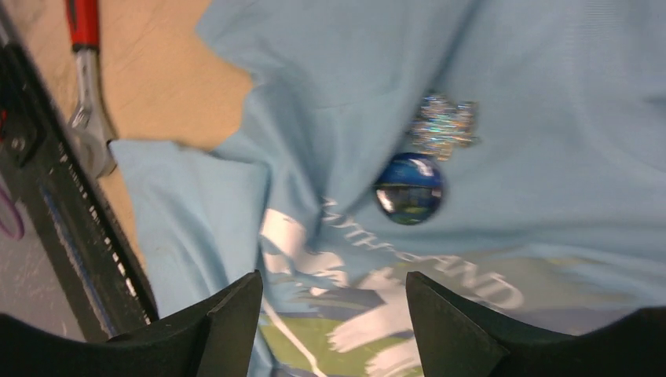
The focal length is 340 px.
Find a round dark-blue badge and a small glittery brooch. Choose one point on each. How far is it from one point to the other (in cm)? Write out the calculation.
Round dark-blue badge: pixel (410, 186), depth ≈ 20.3 cm
Small glittery brooch: pixel (442, 125), depth ≈ 19.7 cm
Gap across the image ≈ 3.9 cm
Depth gap = 20.3 - 19.7 = 0.6 cm
Total distance = sqrt(gap across the image^2 + depth gap^2) = sqrt(3.9^2 + 0.6^2) = 3.9 cm
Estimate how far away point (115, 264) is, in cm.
35.6
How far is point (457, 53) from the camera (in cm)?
19.1
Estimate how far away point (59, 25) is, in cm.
36.0
